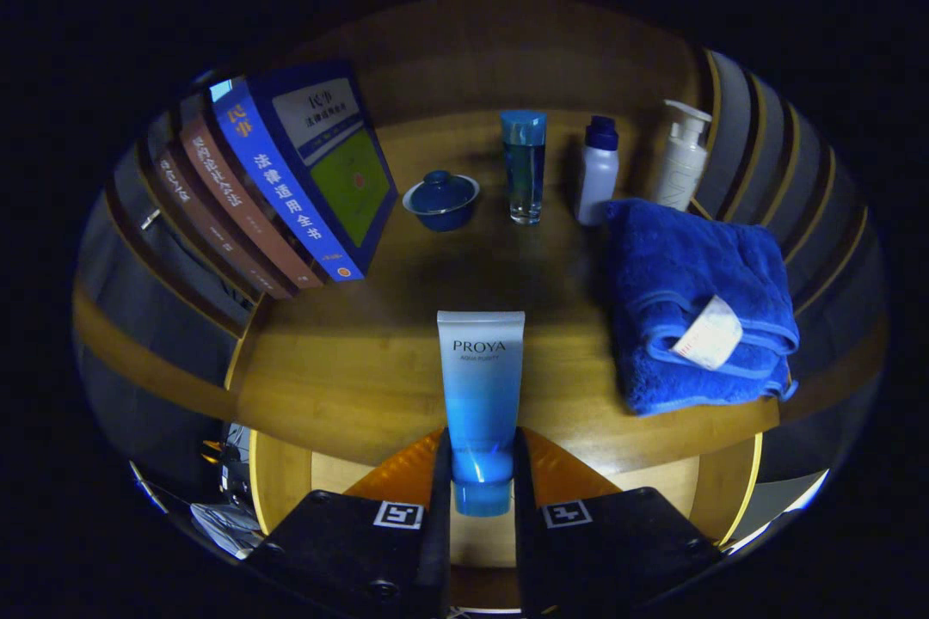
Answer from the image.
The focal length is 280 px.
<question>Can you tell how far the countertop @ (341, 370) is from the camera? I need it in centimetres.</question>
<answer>21.2 cm</answer>
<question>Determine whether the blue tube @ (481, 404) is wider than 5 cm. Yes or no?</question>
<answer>no</answer>
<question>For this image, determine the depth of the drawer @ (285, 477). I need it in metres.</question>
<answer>0.216 m</answer>
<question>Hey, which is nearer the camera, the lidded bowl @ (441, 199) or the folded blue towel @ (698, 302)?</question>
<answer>the folded blue towel</answer>
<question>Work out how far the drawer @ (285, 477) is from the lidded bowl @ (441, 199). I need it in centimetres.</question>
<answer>39.3 cm</answer>
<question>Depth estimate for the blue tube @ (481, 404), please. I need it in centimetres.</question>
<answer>11.7 cm</answer>
